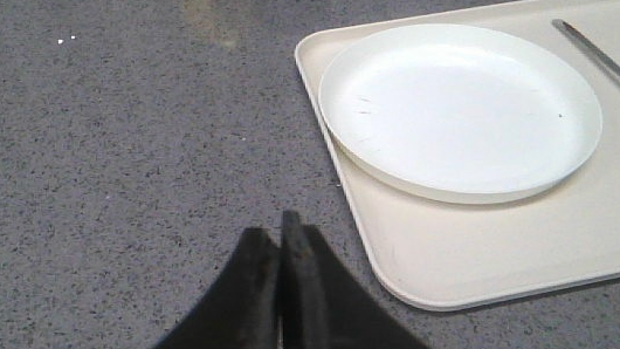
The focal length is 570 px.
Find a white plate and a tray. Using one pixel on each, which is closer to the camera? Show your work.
White plate: pixel (460, 114), depth ≈ 40.5 cm
Tray: pixel (445, 257), depth ≈ 31.8 cm
Comparison: 31.8 < 40.5
Closer: tray
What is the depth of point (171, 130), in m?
0.411
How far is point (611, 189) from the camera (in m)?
0.348
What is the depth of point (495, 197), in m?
0.336
